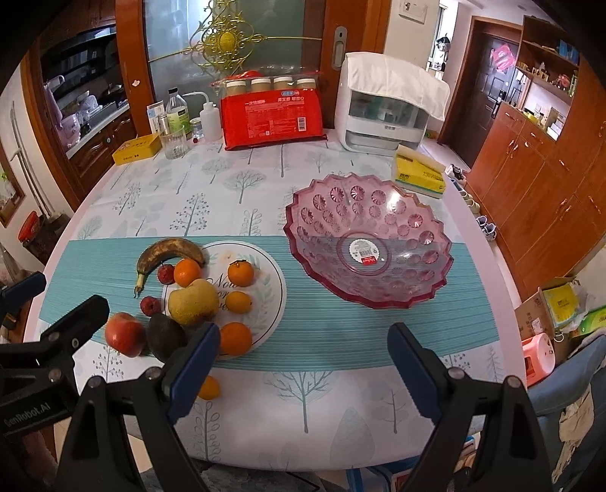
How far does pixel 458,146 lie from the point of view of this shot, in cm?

235.2 centimeters

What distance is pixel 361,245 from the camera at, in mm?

403 millimeters

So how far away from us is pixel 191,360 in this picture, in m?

0.082 meters

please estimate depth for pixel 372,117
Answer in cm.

50.8 centimeters

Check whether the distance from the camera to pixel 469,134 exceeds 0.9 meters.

yep

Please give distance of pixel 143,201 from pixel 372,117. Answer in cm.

62.3 centimeters

